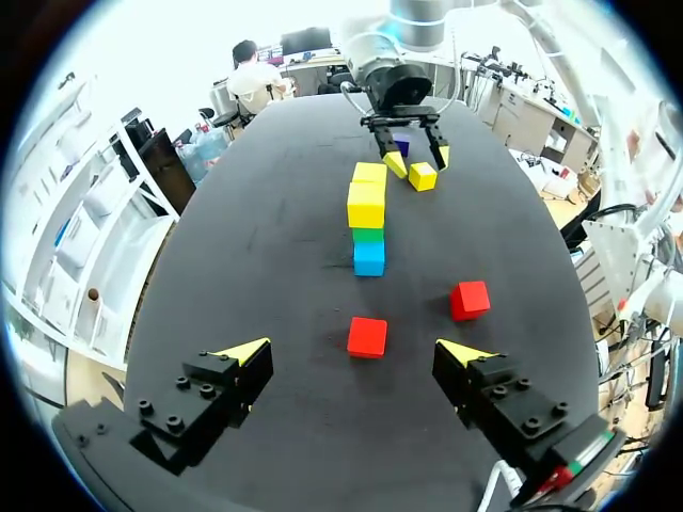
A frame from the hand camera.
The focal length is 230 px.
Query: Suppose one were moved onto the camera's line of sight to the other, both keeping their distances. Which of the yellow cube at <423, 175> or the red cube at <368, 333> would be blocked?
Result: the yellow cube
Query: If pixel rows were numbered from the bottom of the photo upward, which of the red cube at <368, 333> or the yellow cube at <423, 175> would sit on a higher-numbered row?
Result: the yellow cube
